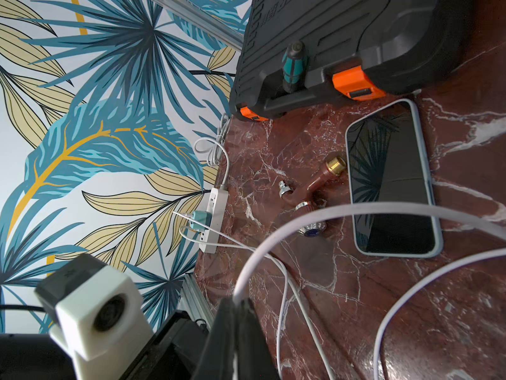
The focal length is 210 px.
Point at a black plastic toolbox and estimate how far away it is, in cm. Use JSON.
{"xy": [346, 32], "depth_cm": 22.3}
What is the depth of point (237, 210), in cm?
50.8
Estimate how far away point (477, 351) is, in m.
0.16
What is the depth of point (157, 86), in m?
0.61
